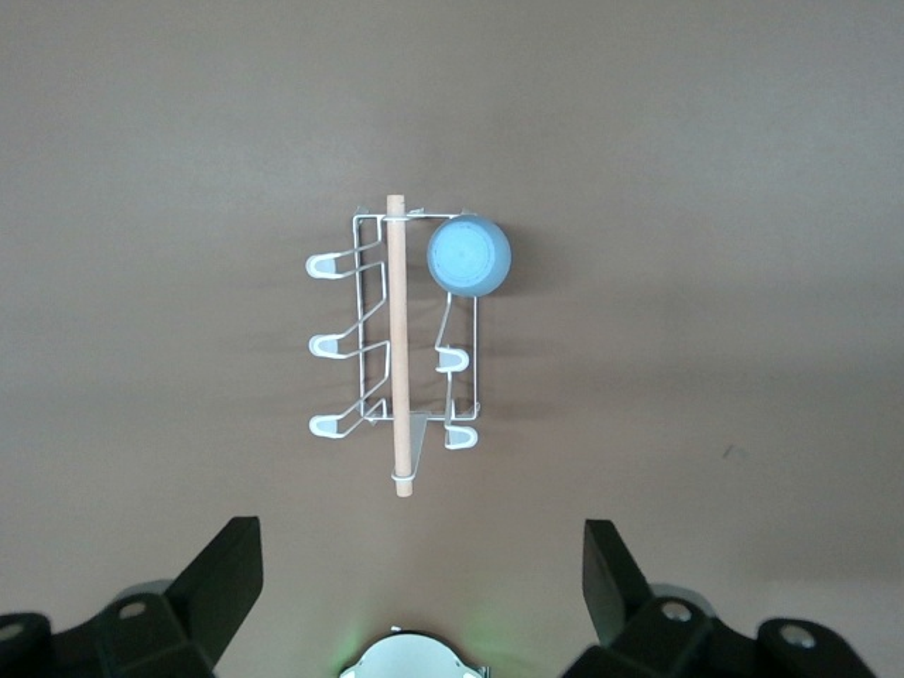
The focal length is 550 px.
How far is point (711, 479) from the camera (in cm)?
64.8
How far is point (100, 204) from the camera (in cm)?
59.5
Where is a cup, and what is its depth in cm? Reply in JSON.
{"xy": [469, 254], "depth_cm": 43.9}
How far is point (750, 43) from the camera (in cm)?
54.2
